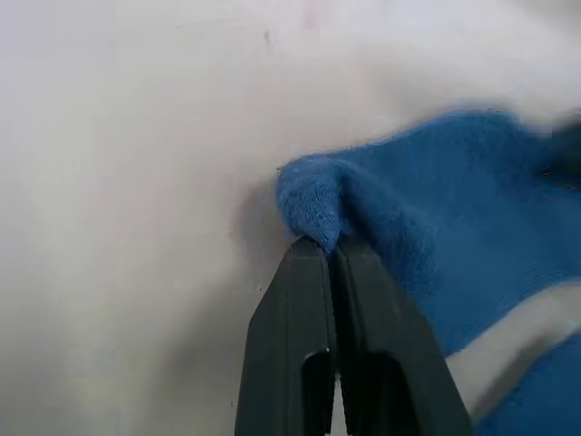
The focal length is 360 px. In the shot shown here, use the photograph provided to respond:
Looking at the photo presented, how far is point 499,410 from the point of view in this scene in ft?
0.345

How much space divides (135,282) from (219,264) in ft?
0.082

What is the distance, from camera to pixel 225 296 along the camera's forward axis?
0.108 meters

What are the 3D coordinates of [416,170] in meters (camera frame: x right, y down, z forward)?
(0.046, -0.018, 0.132)

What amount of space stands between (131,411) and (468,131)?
14.7 cm

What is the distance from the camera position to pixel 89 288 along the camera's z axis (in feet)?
0.336

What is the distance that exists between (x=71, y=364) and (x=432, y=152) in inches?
5.36

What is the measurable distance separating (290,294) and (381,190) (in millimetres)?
49

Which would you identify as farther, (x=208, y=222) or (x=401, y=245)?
(x=208, y=222)

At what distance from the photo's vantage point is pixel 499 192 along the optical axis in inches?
5.54

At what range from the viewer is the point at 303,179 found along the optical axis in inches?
4.01

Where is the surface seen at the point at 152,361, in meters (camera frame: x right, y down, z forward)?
(-0.036, 0.037, 0.093)

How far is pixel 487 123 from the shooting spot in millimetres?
141

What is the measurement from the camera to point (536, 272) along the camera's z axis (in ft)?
0.415

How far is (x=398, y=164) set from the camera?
13.1 cm

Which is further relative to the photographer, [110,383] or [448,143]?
[448,143]

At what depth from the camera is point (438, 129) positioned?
14.0 centimetres

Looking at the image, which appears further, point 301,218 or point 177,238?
point 177,238

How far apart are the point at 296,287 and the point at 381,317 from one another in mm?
17

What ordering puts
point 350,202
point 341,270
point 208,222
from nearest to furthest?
point 341,270 → point 350,202 → point 208,222

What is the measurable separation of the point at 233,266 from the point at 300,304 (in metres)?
0.053

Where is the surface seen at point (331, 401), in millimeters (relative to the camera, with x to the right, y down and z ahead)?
(7, 33, 64)

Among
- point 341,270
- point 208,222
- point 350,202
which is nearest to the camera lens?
point 341,270
